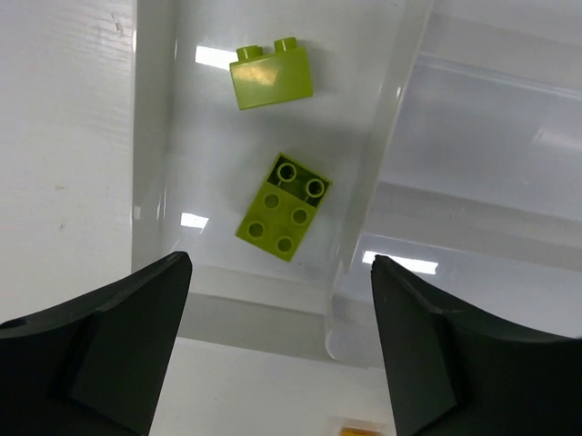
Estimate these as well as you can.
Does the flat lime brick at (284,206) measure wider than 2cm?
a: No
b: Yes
b
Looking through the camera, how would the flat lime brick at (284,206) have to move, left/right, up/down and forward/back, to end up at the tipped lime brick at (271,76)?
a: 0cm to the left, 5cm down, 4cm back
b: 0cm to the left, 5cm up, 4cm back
b
